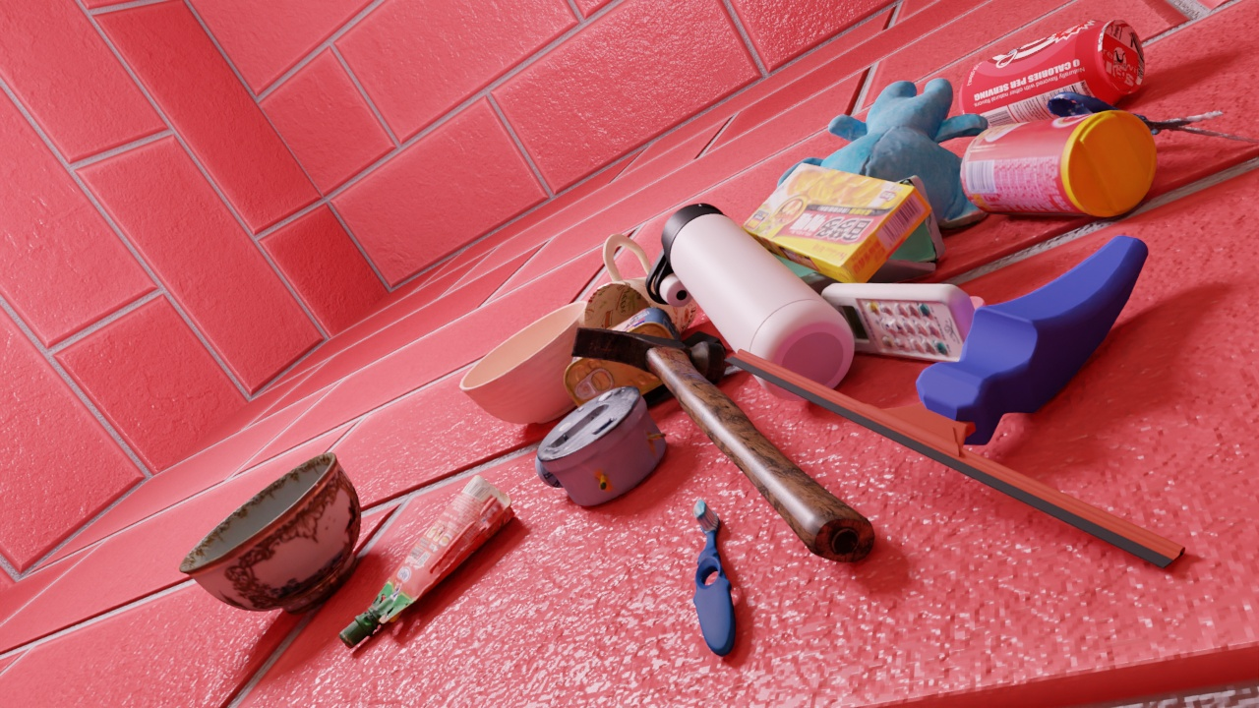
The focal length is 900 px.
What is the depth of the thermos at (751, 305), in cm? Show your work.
Edge pixels: (662, 237), (852, 362)
Real span parallel to the image plane ≈ 17.0 cm
Span in the image = √((852 - 662)² + (362 - 237)²) = 227 px
Depth = focal length × real span / span in the image = 900 × 17.0 / 227 = 67.4 cm
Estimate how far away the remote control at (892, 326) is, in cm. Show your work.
Edge pixels: (824, 298), (982, 299)
Real span parallel to the image plane ≈ 9.9 cm
Span in the image = √((982 - 824)² + (299 - 298)²) = 158 px
Depth = focal length × real span / span in the image = 900 × 9.9 / 158 = 56.4 cm
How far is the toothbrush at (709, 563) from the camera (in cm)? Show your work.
Edge pixels: (700, 499), (720, 656)
Real span parallel to the image plane ≈ 8.3 cm
Span in the image = √((720 - 700)² + (656 - 499)²) = 158 px
Depth = focal length × real span / span in the image = 900 × 8.3 / 158 = 47.3 cm
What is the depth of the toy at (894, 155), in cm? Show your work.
Edge pixels: (800, 162), (962, 160)
Real span parallel to the image plane ≈ 14.1 cm
Span in the image = √((962 - 800)² + (162 - 160)²) = 162 px
Depth = focal length × real span / span in the image = 900 × 14.1 / 162 = 78.3 cm
